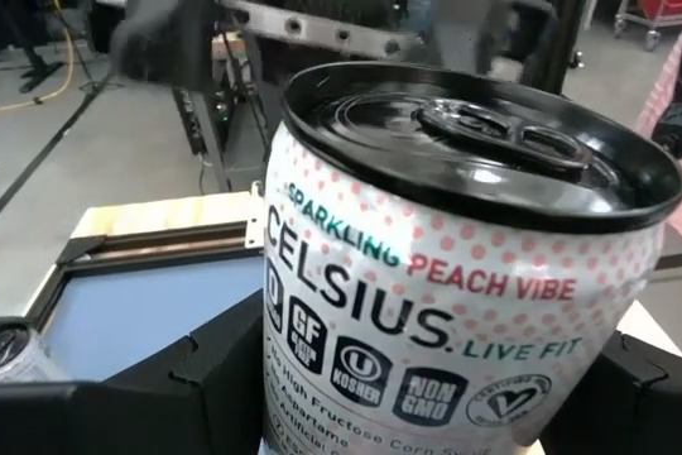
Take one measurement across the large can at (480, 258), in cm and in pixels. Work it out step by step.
Physical size ≈ 5.6 cm
Endpoints: (267, 258), (657, 258)
Apparent size = 657 - 267 = 390 px
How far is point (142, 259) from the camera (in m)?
0.651
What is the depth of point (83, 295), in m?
0.606
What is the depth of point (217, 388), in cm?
6.5
